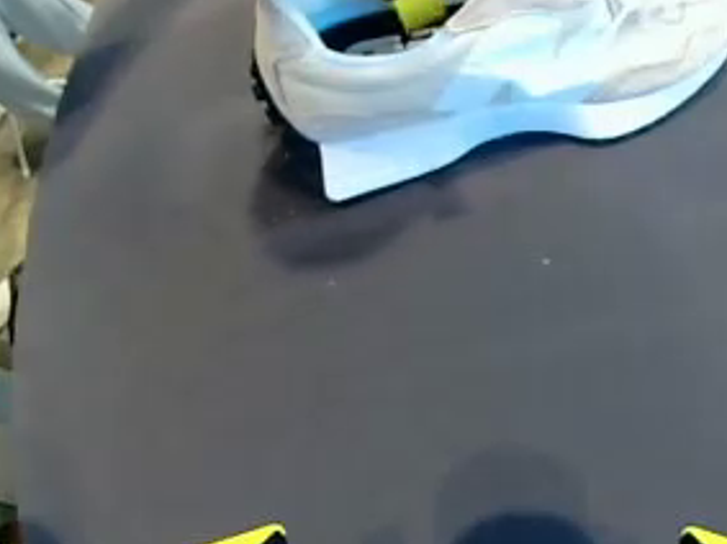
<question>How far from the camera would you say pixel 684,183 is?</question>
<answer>256 mm</answer>
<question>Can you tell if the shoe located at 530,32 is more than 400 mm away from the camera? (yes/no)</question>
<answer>no</answer>
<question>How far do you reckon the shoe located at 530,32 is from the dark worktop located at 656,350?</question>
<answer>159 mm</answer>
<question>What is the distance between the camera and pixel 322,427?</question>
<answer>254 mm</answer>
